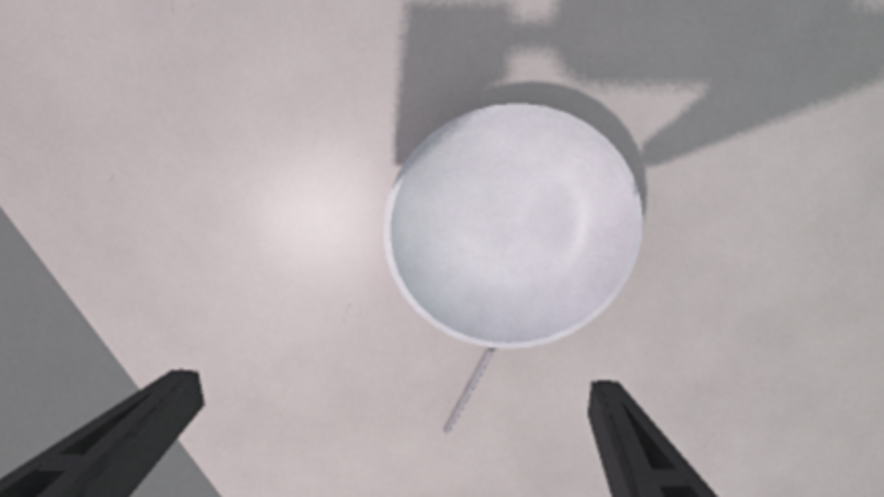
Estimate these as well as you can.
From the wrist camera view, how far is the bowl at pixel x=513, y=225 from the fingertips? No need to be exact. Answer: 0.12 m.
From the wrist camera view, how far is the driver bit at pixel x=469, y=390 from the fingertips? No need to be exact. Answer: 0.14 m.
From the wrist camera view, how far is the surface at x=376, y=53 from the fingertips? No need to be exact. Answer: 0.14 m.
